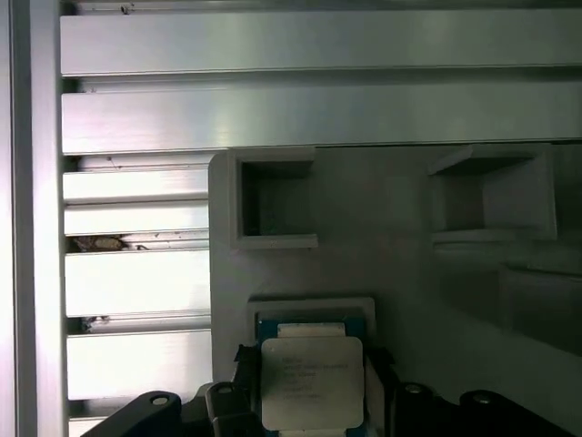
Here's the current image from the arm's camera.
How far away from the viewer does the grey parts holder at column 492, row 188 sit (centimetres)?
Close to 16.8 cm.

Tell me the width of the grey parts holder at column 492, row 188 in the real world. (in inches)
Around 2.0 in across.

